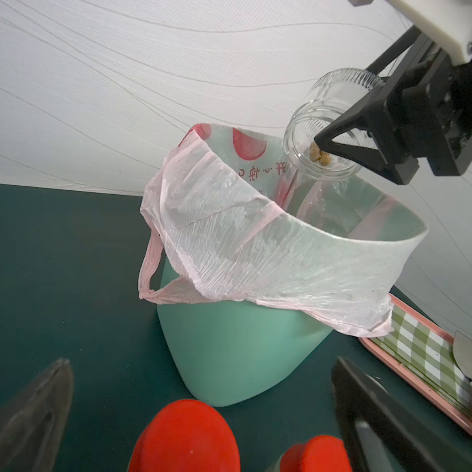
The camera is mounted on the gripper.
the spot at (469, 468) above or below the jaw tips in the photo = below
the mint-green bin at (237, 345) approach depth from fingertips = 0.112 meters
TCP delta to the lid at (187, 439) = left by 0.008 meters, down by 0.102 meters, forward by 0.031 meters
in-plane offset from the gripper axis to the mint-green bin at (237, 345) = right by 0.035 meters, down by 0.116 meters
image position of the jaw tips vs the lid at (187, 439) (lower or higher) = higher
